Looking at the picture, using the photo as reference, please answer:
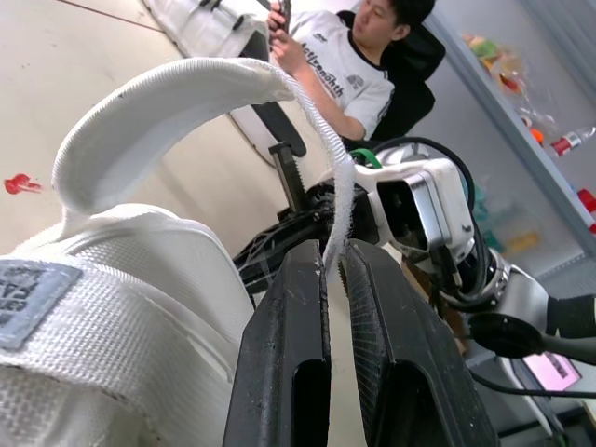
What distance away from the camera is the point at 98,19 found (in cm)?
28.9

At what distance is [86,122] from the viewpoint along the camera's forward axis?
8.7 centimetres

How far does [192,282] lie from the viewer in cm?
13.0

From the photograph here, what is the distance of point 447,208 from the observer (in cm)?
18.5

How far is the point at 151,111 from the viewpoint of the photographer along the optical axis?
93 millimetres

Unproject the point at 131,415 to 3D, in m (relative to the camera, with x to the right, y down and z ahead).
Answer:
(-0.036, 0.041, 0.078)

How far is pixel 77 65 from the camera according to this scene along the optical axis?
24.1 cm

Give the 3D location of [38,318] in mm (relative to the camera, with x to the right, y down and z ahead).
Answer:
(-53, 19, 73)

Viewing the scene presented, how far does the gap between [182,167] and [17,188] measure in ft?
0.368

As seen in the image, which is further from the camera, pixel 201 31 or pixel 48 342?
pixel 201 31

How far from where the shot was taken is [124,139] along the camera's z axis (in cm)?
9.4

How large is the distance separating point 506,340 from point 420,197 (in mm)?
225

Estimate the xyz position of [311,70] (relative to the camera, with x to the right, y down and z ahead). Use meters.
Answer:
(0.035, -0.437, 1.045)

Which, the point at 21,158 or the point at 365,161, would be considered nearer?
the point at 21,158

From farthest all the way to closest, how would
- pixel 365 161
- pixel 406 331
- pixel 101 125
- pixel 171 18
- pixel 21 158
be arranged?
1. pixel 171 18
2. pixel 365 161
3. pixel 21 158
4. pixel 101 125
5. pixel 406 331

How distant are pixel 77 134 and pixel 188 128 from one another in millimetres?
30

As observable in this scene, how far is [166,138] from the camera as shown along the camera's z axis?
0.104 metres

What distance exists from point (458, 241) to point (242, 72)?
14.5 centimetres

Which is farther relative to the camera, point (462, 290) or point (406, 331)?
point (462, 290)

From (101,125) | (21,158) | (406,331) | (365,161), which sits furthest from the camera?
(365,161)

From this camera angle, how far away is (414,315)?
6.7 centimetres

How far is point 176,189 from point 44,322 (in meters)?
0.180

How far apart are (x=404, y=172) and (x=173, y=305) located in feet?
0.466
